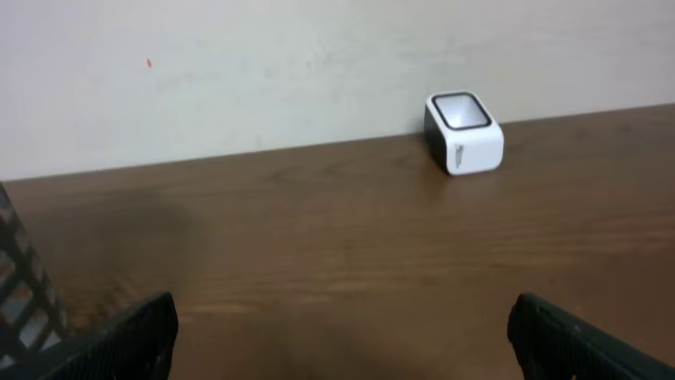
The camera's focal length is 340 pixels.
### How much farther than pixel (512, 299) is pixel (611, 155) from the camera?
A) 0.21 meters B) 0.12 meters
A

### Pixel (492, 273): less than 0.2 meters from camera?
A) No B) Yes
A

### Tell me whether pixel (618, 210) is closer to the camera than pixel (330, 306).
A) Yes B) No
B

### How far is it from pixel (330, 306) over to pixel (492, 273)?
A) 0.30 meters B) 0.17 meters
B

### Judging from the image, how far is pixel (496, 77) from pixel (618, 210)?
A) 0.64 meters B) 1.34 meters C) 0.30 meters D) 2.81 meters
C

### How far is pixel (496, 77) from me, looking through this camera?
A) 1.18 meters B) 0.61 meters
B

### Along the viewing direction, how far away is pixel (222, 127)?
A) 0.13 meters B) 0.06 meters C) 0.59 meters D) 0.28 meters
C

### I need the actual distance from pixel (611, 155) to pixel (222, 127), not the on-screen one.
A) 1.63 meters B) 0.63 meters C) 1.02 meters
B

